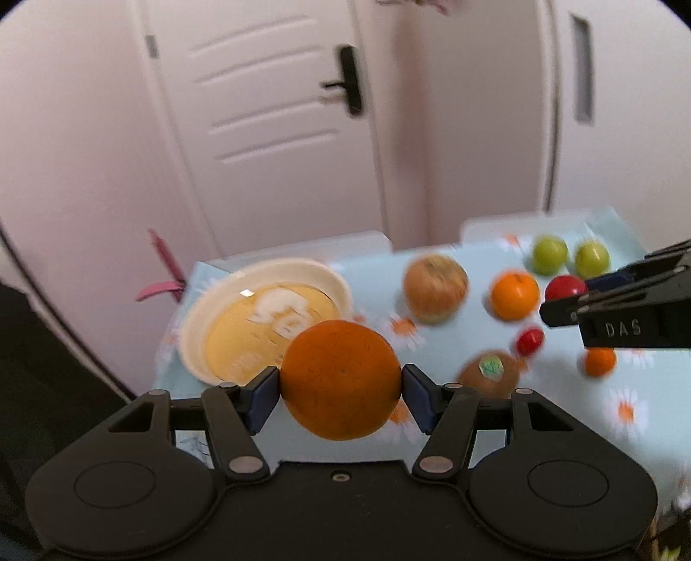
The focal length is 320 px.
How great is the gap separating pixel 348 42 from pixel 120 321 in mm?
1181

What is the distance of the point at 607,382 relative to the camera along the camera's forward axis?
23.0 cm

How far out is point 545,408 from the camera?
7.9 cm

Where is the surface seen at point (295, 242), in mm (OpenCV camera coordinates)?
(-203, -250, 1409)

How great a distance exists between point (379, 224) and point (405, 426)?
1201mm

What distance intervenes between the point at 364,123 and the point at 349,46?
1.022 feet

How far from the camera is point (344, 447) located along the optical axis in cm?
24.8

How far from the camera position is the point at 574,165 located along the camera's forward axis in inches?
16.35

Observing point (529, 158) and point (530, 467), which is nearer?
point (530, 467)

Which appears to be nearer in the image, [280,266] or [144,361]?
[280,266]

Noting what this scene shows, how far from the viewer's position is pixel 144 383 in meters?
0.837

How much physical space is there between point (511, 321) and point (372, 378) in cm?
25.5

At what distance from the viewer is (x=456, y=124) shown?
29.70 inches

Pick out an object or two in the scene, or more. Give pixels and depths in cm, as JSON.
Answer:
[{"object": "stickered kiwi", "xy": [488, 374], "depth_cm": 23.4}, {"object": "cream bowl", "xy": [194, 319], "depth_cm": 36.2}, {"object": "flowered tablecloth", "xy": [587, 401], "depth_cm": 22.5}]

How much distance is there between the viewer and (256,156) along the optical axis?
3.769 feet

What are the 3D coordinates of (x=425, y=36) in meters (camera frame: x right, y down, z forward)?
(0.264, -0.820, 0.734)

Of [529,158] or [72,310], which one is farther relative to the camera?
[72,310]

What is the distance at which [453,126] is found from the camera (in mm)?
787
